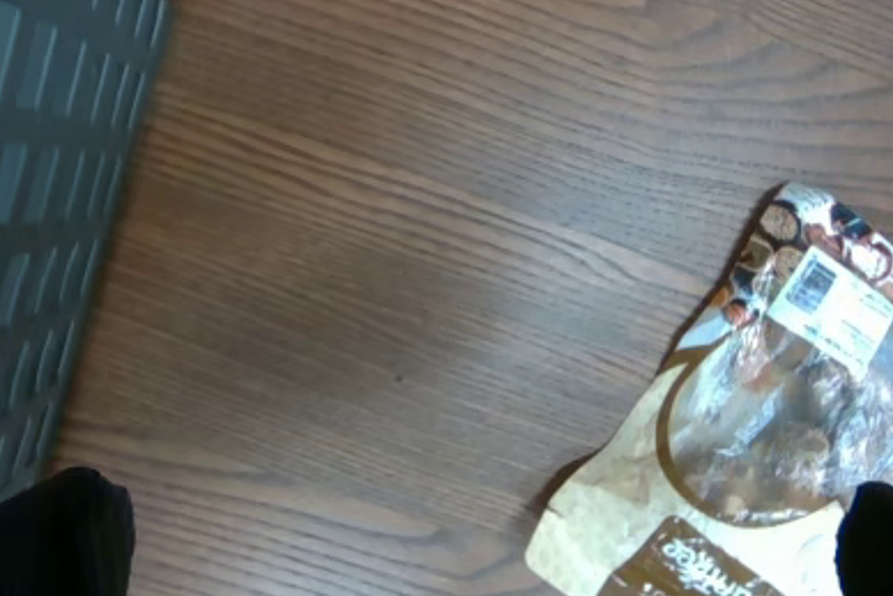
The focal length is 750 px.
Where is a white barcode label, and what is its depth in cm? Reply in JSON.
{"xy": [832, 309], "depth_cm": 34.6}
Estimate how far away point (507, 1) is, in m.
0.36
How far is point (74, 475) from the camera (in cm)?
8.9
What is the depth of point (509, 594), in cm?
37.9
